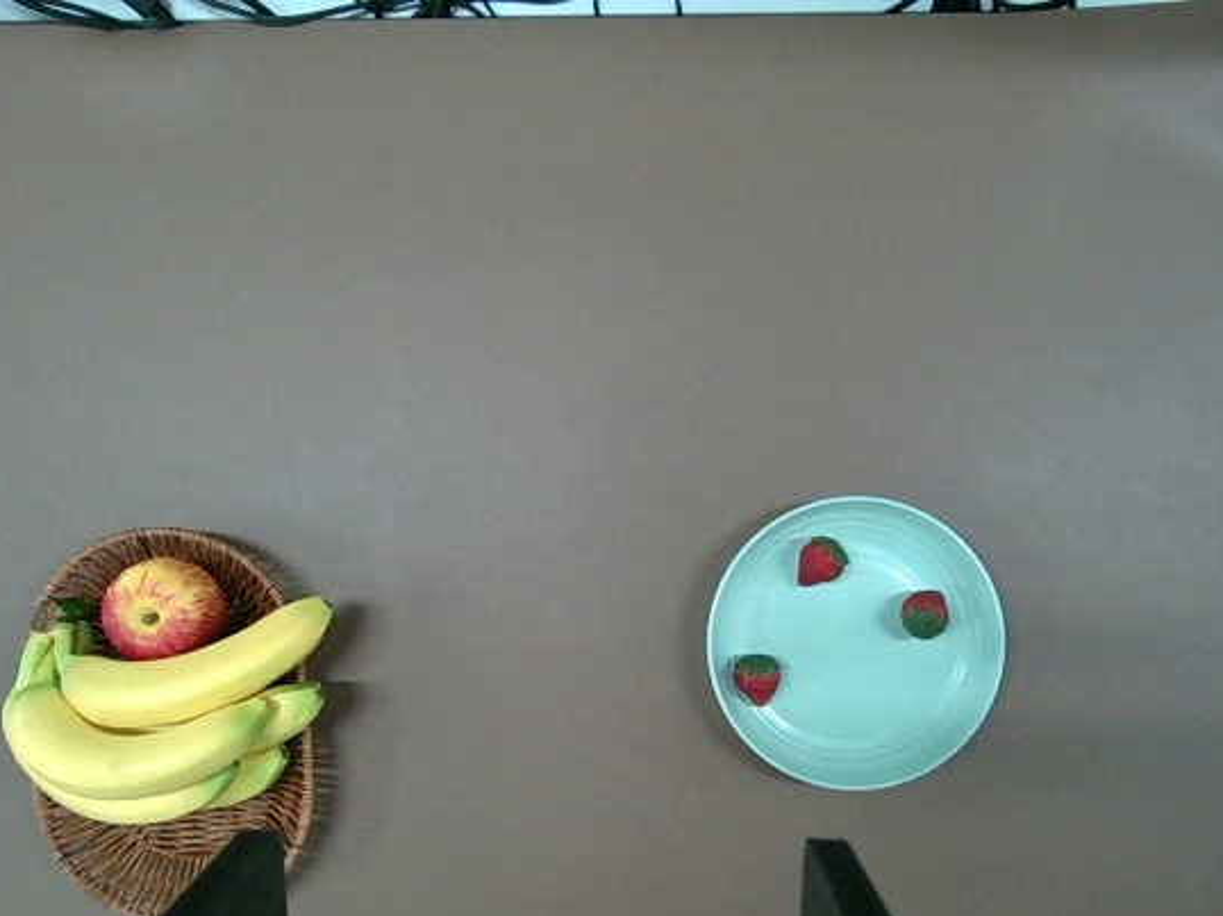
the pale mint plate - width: 20 cm
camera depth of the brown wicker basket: 63 cm
